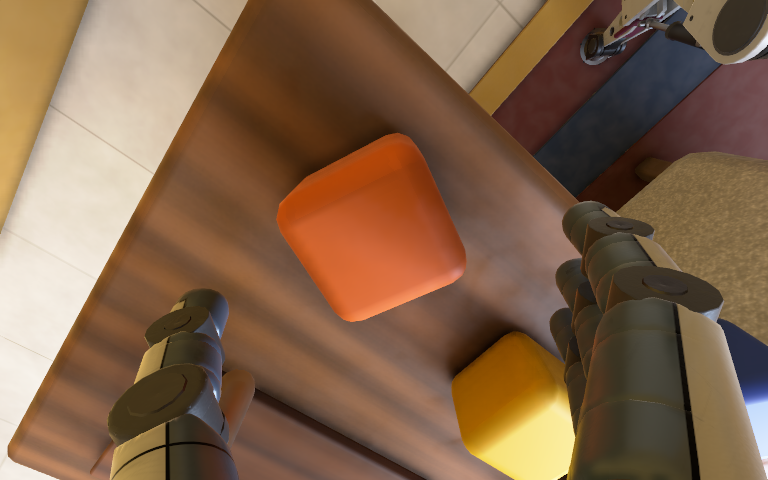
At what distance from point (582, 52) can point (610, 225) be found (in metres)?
0.93

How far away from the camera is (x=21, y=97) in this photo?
0.79 m

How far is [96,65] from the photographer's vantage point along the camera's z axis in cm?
83.3

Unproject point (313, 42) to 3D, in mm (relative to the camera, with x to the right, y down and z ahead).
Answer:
(-29, -81, 136)

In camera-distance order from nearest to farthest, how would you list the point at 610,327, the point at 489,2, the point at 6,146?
the point at 610,327, the point at 489,2, the point at 6,146

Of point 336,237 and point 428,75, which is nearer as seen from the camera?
point 336,237

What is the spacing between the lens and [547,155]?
0.88 m

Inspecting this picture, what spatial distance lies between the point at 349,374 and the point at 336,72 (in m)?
0.17

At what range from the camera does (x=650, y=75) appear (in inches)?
31.75

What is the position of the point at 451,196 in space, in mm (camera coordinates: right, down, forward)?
(33, -21, 162)

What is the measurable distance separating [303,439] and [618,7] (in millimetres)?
1046

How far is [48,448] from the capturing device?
238 millimetres

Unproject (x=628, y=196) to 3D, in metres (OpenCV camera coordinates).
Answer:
(0.683, -0.122, 0.925)

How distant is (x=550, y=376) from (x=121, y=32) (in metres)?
1.12

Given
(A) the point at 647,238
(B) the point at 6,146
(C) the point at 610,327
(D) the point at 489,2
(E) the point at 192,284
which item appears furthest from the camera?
(B) the point at 6,146

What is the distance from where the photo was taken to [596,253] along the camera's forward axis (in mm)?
90

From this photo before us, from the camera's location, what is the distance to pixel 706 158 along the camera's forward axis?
65.7 centimetres

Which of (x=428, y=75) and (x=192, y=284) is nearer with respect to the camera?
(x=428, y=75)

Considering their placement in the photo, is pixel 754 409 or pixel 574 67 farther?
pixel 574 67

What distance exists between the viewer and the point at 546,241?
6.76 inches

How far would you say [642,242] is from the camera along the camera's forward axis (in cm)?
8.5
